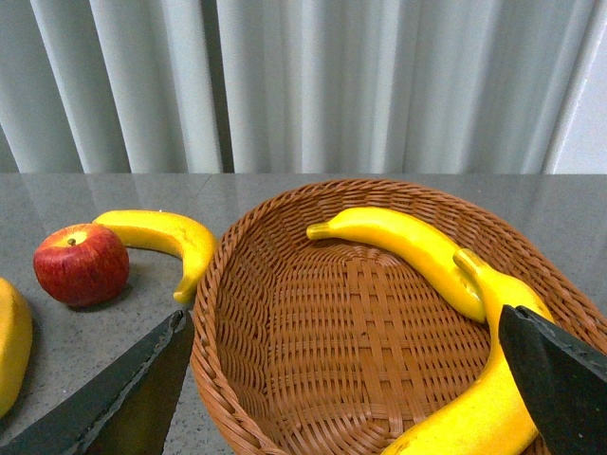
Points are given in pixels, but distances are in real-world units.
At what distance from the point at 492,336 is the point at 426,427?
10.0 centimetres

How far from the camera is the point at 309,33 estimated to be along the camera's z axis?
531 mm

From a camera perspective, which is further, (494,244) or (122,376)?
(494,244)

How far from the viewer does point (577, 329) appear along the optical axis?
9.26 inches

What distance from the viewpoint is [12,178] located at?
62.6cm

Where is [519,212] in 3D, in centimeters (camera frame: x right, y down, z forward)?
(29.0, -2.6, 50.5)

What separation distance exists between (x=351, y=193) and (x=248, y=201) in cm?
18.0

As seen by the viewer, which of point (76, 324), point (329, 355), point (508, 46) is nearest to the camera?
point (329, 355)

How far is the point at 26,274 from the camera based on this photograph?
39.0cm

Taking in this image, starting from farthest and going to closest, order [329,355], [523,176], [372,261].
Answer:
[523,176]
[372,261]
[329,355]

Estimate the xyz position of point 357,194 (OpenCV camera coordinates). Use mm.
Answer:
(58, -41, 416)

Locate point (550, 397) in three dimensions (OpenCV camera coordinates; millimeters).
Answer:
(57, 38, 86)

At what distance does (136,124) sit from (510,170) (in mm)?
638

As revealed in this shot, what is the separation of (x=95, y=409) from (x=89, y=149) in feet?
2.192

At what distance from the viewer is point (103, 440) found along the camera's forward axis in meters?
0.068

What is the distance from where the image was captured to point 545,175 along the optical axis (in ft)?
2.034

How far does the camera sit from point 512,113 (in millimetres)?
607

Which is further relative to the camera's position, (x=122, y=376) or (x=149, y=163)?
(x=149, y=163)

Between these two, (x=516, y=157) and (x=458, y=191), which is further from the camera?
(x=516, y=157)

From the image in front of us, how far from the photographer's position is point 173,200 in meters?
0.545

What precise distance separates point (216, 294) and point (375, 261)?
0.595 feet

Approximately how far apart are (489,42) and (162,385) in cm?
62.6

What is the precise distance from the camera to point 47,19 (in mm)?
530
